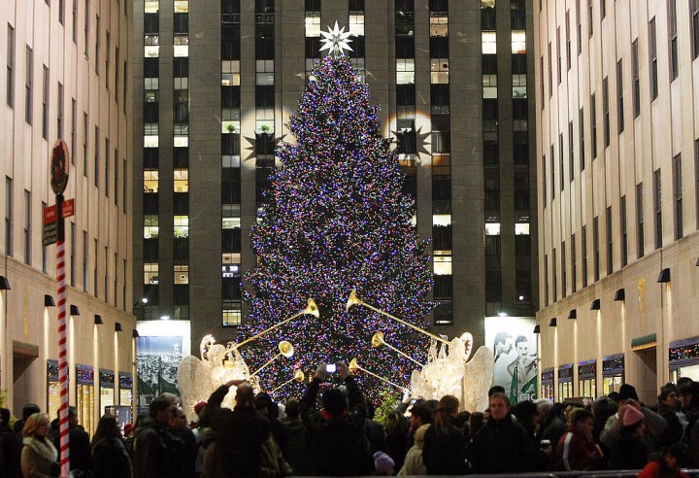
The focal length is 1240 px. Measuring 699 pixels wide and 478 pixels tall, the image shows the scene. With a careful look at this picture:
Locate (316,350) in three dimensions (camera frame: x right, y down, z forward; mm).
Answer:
(-1334, 4561, 50906)

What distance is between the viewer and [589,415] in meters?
13.4

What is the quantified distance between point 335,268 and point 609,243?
13.1 meters

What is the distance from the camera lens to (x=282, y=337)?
51844 mm

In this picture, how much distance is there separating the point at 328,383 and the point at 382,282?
18.5 feet

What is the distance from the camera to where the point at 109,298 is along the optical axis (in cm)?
5062

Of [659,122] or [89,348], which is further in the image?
[89,348]

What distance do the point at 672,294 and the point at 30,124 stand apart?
1877cm

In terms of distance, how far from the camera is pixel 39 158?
37.2 meters

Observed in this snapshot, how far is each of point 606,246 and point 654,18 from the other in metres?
10.4

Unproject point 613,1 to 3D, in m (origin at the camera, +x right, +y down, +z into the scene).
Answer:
(8.84, -7.96, 41.62)

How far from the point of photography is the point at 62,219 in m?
14.2

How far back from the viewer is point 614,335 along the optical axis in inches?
1650

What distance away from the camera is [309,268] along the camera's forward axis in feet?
169

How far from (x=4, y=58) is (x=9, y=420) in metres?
18.3

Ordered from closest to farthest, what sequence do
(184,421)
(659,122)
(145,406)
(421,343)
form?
(184,421)
(659,122)
(421,343)
(145,406)

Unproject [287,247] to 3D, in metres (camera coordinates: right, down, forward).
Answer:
(-2.62, 0.35, 52.66)

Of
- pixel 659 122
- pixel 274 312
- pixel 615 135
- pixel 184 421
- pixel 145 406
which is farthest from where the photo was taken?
pixel 145 406

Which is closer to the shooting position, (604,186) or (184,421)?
(184,421)

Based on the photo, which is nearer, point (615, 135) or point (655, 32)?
point (655, 32)

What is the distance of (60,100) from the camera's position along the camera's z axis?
41.0 meters

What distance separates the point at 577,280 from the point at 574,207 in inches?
116

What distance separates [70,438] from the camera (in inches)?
609
